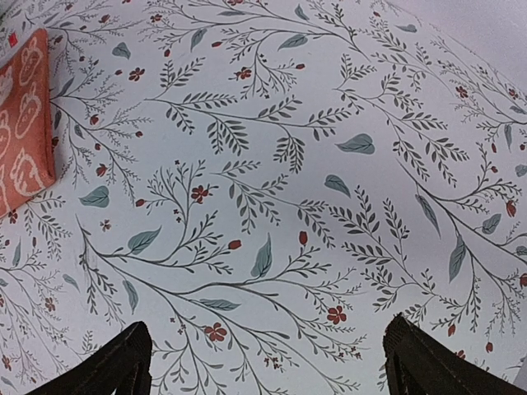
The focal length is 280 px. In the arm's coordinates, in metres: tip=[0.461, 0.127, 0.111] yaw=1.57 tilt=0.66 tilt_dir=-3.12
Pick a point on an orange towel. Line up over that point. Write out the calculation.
Orange towel: pixel (26, 155)
Where the gripper would land: (270, 299)
Error right in the picture ≈ -0.236 m
Error up in the picture ≈ 0.119 m
Picture right, in the arm's axes = (cos(yaw), sin(yaw)) = (cos(1.57), sin(1.57)) = (0.001, 1.000)
Picture up, in the arm's axes = (-sin(yaw), cos(yaw)) = (-1.000, 0.001)
Move = error right × picture right + error up × picture up = -0.236 × (0.001, 1.000) + 0.119 × (-1.000, 0.001) = (-0.119, -0.236) m
Target = tip + move = (0.461, 0.127) + (-0.119, -0.236) = (0.342, -0.109) m
Distance to move = √((-0.119)² + (-0.236)²) = 0.264 m
Already lined up (within 0.02 m)? 0.264 ≥ 0.02, so no
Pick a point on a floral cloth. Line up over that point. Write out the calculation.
Floral cloth: pixel (290, 174)
Where the gripper would land: (270, 299)
Error right in the picture ≈ 0.017 m
Error up in the picture ≈ 0.092 m
Picture right, in the arm's axes = (cos(yaw), sin(yaw)) = (cos(1.57), sin(1.57)) = (0.001, 1.000)
Picture up, in the arm's axes = (-sin(yaw), cos(yaw)) = (-1.000, 0.001)
Move = error right × picture right + error up × picture up = 0.017 × (0.001, 1.000) + 0.092 × (-1.000, 0.001) = (-0.092, 0.017) m
Target = tip + move = (0.461, 0.127) + (-0.092, 0.017) = (0.369, 0.144) m
Distance to move = √((-0.092)² + 0.017²) = 0.094 m
Already lined up (within 0.02 m)? 0.094 ≥ 0.02, so no
